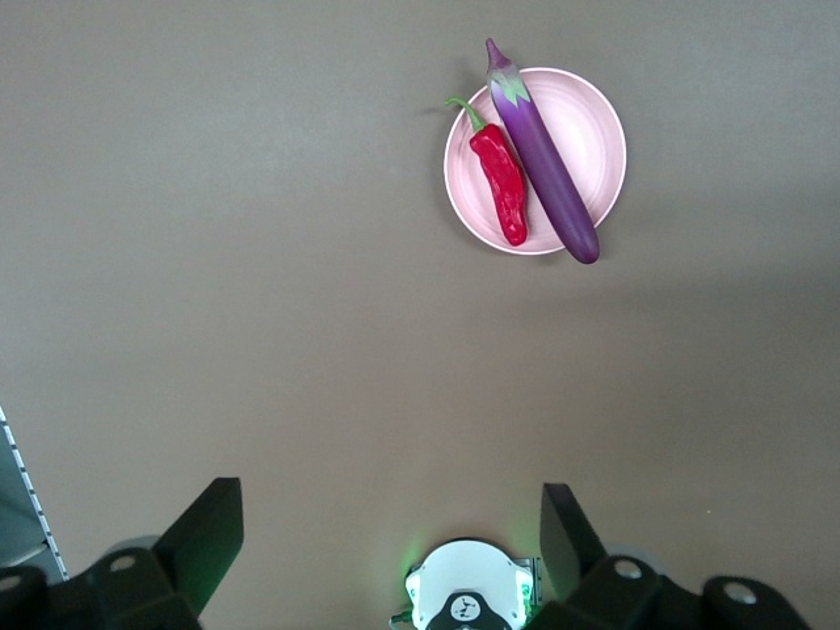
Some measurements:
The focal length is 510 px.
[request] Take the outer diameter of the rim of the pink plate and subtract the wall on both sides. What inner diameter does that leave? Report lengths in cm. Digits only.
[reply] 18.7
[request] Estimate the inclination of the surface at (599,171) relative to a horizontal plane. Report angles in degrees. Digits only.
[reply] 24
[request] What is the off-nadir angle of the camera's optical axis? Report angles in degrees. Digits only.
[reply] 17
